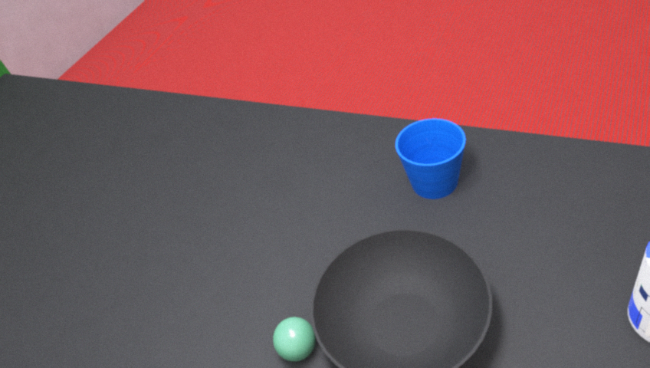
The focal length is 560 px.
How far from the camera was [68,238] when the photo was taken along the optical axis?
871 mm

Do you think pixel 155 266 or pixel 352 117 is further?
pixel 352 117

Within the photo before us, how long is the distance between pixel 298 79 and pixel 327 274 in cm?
180.9

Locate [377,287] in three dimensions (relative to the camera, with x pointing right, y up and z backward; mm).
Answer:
(64, -125, -676)

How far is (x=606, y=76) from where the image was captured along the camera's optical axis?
6.455ft

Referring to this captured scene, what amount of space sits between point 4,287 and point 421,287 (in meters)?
0.614

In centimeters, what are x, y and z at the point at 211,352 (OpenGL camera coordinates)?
(-13.8, -20.4, -67.4)

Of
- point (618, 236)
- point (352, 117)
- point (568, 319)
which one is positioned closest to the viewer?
point (568, 319)

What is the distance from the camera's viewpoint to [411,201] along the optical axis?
0.770 meters

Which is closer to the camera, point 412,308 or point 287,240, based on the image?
point 412,308

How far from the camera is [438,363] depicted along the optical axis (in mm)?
588

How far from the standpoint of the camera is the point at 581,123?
183.8cm

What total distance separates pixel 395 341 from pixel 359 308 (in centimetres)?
6.1

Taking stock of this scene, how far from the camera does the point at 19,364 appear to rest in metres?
0.723

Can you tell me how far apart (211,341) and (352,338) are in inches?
7.06

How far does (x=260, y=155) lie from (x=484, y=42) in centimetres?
164.0

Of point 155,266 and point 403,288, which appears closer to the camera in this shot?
point 403,288

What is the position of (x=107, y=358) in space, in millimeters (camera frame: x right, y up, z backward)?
(-274, -220, -700)

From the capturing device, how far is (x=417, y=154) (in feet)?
2.578

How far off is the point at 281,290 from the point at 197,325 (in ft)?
0.376

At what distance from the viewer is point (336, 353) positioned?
59.7 cm

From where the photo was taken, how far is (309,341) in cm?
61.7

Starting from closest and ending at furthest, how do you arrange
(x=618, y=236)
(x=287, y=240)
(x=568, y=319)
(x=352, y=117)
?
(x=568, y=319) < (x=618, y=236) < (x=287, y=240) < (x=352, y=117)
